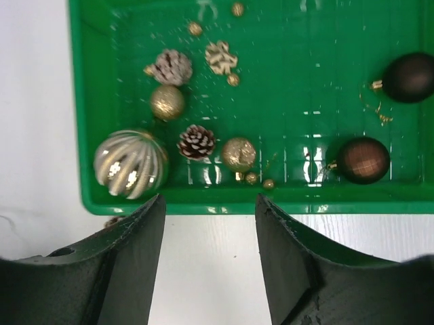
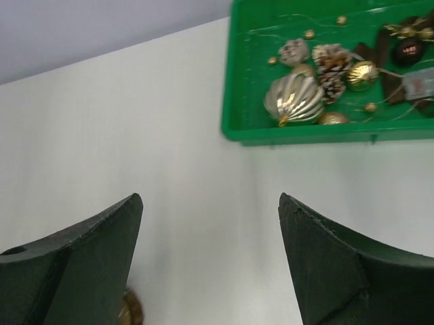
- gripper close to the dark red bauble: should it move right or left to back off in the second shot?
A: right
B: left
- B
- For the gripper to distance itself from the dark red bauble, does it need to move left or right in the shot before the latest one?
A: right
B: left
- B
